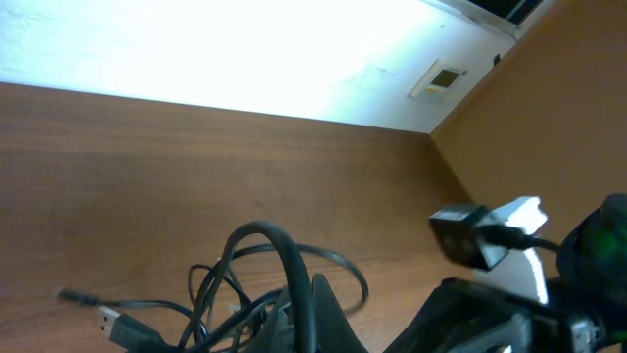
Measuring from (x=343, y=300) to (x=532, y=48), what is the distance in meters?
0.833

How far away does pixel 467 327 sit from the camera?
0.195 metres

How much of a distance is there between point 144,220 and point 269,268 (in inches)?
8.56

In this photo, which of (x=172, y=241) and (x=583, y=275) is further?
(x=172, y=241)

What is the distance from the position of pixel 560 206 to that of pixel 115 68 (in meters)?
1.049

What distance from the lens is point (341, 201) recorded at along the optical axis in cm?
72.6

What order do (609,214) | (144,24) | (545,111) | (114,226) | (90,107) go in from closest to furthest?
(609,214) → (114,226) → (144,24) → (90,107) → (545,111)

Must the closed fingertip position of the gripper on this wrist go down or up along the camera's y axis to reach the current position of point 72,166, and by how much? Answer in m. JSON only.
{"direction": "up", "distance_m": 0.051}

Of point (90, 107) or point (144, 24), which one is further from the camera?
point (90, 107)

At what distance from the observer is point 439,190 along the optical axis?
3.067 ft

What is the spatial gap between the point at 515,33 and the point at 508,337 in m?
0.968

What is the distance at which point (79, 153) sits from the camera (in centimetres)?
52.1

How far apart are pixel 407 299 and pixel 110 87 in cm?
71.8

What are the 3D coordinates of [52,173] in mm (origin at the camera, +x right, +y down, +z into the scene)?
(-403, -6, 484)

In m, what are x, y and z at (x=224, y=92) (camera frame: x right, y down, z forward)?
(-0.199, -0.187, 0.706)

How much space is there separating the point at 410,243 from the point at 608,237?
549 millimetres

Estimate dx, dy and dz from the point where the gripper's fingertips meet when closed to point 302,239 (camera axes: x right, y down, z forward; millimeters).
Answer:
(-22, 87, 519)

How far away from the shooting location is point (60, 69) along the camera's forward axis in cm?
55.2

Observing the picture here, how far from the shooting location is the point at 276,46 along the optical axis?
25.69 inches

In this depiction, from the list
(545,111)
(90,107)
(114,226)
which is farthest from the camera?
(545,111)

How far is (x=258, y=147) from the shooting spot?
712 millimetres

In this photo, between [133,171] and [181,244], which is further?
[133,171]

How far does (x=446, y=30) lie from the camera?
0.764 m

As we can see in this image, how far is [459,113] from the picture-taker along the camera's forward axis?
1.035 metres

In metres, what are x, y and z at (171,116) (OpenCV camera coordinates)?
(-0.295, -0.126, 0.657)

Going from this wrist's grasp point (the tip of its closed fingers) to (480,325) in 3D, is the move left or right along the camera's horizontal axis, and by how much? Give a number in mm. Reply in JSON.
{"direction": "right", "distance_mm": 103}

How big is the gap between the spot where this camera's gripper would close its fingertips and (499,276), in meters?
0.182
